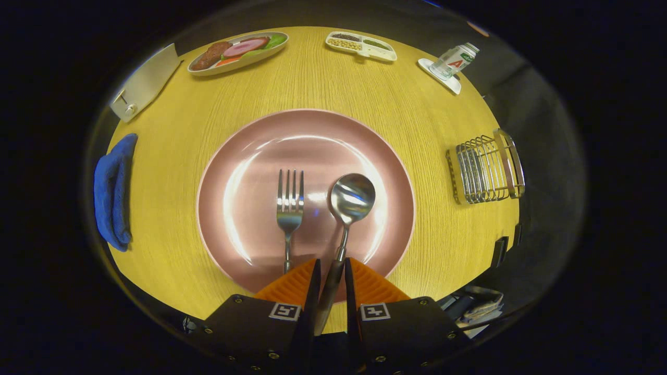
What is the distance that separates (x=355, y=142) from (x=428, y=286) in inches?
9.78

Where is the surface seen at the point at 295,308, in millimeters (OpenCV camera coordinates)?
(-21, 65, 65)

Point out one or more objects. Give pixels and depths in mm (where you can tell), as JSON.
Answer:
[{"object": "divided tray", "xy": [360, 46]}, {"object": "steel spoon", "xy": [351, 200], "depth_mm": 161}, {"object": "pink plate", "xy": [250, 156], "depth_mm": 149}, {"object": "wire cutlery holder", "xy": [487, 167]}, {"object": "white box", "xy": [143, 83]}, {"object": "coaster", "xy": [449, 83]}]

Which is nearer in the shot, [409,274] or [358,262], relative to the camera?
[358,262]

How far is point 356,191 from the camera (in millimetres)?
163

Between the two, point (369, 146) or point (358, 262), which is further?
point (369, 146)

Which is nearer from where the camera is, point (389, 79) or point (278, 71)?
point (278, 71)

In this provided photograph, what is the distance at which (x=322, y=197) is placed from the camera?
0.166 metres

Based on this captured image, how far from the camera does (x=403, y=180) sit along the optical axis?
0.541 feet

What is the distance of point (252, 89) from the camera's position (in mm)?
172

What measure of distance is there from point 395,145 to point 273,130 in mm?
150

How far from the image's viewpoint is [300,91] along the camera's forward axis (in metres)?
0.186

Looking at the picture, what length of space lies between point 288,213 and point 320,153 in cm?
7.5

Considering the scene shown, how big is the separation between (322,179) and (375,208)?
63 mm

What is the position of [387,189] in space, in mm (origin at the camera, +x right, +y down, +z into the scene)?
(53, -6, 173)

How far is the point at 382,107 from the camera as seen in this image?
211mm

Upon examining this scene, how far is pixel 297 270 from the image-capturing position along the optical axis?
12.0cm

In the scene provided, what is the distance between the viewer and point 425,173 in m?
0.210
